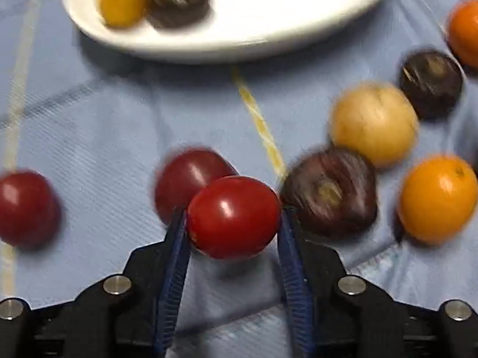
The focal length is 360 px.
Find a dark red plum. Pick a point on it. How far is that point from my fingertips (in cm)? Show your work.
Where the fingertips would meet: pixel (232, 223), depth ≈ 13.1 cm
Dark red plum: pixel (187, 175), depth ≈ 13.6 cm
Forward = object depth − fingertip depth = 13.6 − 13.1 = 0.5 cm
Right of the fingertips ≈ -1.7 cm
Down from the fingertips ≈ -1.8 cm
Total distance = √(forward² + right² + down²) = √(0.5² + (-1.7)² + (-1.8)²) = 2.5 cm
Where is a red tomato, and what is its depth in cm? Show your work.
Location: (233, 216)
Edge pixels: (187, 217), (280, 217)
Size in pixels = 280 − 187 = 93 px
Physical size ≈ 2.9 cm
Depth = focal length × physical size ÷ size in pixels = 360 × 2.9 ÷ 93 = 11.2 cm
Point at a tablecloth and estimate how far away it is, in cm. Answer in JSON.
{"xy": [99, 121], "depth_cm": 20.5}
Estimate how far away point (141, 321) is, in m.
0.068
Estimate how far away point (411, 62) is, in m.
0.173
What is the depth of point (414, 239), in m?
0.138
